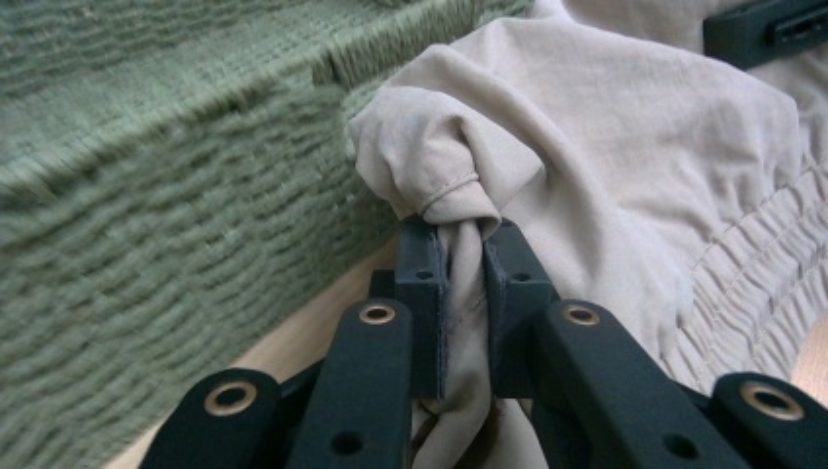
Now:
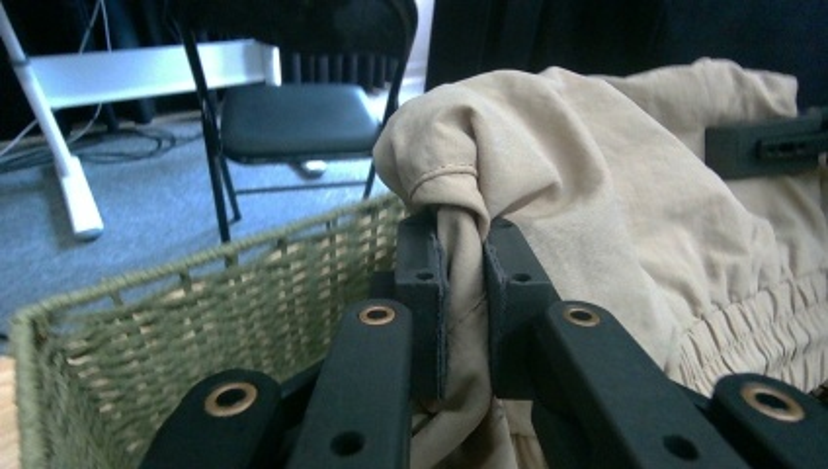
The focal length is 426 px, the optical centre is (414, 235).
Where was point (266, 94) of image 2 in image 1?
out of view
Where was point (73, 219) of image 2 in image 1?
out of view
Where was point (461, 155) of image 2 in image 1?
moved
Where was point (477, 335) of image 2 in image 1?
moved
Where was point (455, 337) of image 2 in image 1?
moved
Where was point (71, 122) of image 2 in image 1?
out of view
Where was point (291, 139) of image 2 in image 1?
out of view
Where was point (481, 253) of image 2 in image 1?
moved
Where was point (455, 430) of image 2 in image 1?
moved
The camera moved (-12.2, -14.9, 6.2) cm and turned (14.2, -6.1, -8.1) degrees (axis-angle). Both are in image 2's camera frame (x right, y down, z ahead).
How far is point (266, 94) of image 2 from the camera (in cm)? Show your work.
Match in image 1: out of view, so can't triangulate
Estimated depth ≈ 109.8 cm
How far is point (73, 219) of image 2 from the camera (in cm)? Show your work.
Match in image 1: out of view, so can't triangulate
Estimated depth ≈ 124.2 cm
